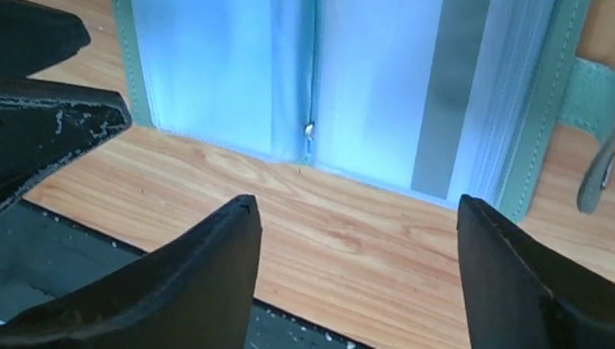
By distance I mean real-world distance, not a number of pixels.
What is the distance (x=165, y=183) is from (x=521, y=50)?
0.17m

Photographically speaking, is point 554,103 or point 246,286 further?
point 554,103

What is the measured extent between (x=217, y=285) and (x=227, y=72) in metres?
0.10

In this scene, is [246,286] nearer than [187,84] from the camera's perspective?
Yes

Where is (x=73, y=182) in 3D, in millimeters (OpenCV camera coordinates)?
(-116, 3, 290)

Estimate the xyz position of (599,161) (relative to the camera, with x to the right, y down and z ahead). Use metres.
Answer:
(0.091, -0.004, 0.165)

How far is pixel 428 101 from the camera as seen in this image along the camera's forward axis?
0.556 feet

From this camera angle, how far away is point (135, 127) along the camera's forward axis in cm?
25.0

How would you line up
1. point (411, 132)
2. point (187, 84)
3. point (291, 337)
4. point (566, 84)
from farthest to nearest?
1. point (291, 337)
2. point (187, 84)
3. point (411, 132)
4. point (566, 84)

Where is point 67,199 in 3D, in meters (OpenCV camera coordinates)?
(-0.123, 0.012, 0.301)

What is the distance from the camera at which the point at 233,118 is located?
206 millimetres

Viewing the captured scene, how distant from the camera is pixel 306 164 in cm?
21.0

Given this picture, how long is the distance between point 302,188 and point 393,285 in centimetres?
5.6

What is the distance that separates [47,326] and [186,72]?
14.6 cm

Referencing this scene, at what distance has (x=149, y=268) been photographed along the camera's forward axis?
0.325 feet

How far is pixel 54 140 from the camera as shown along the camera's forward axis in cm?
16.1

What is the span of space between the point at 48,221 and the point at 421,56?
0.24 m

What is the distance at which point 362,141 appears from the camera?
188mm

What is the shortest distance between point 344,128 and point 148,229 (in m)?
0.14

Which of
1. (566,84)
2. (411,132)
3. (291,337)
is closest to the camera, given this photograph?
(566,84)

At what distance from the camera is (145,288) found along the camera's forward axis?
89 millimetres

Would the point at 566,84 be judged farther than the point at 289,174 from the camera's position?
No

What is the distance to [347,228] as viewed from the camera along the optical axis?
0.23 metres
